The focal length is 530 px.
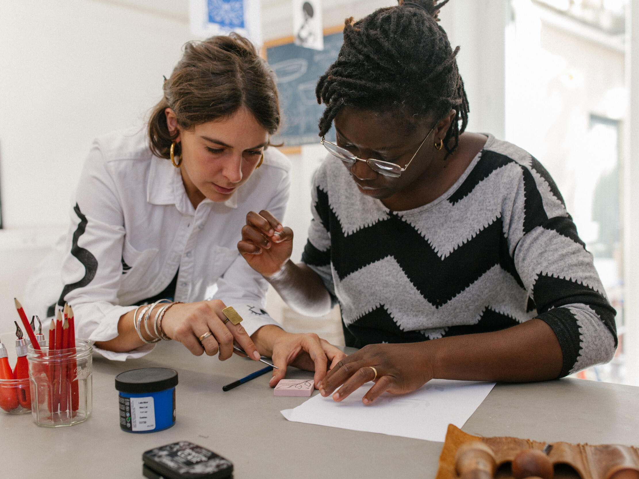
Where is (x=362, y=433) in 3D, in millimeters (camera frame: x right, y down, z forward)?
(63, 283, 773)

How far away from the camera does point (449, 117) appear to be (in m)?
1.14

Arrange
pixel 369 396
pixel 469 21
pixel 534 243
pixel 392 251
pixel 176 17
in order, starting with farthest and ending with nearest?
pixel 176 17
pixel 469 21
pixel 392 251
pixel 534 243
pixel 369 396

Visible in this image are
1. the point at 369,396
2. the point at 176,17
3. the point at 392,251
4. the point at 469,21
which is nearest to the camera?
the point at 369,396

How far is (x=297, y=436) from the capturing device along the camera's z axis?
2.52 feet

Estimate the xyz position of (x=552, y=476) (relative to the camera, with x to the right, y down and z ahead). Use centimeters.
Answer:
(27, 27, 61)

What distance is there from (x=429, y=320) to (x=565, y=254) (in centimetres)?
34

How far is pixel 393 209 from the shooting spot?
1.29 meters

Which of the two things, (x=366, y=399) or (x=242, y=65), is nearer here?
(x=366, y=399)

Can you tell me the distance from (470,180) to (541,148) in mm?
1904

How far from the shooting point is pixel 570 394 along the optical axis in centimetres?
92

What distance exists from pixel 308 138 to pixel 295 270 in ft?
5.92

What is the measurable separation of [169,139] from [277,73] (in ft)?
6.27

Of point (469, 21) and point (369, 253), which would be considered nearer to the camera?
point (369, 253)

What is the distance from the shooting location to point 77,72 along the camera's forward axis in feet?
9.96

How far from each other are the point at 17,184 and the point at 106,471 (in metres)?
2.68

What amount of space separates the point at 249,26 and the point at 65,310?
2.01 metres

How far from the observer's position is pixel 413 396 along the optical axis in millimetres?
919

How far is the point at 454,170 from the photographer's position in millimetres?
1214

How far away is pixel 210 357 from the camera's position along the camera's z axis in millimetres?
1215

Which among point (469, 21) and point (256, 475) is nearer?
point (256, 475)

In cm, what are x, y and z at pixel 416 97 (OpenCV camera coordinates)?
(19, -28, 105)

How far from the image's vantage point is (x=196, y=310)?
1036mm
